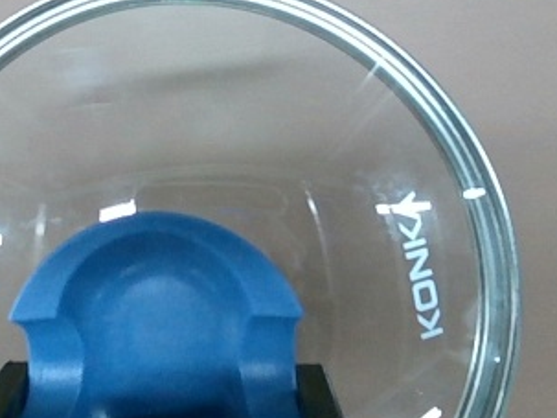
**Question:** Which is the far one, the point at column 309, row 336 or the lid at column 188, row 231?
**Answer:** The point at column 309, row 336

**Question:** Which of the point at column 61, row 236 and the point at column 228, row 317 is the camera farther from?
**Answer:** The point at column 61, row 236

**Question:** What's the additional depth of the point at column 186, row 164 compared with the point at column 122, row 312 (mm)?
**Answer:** 162 mm

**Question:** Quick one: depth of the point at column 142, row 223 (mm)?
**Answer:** 151 mm

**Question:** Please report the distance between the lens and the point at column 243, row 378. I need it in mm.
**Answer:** 145 mm

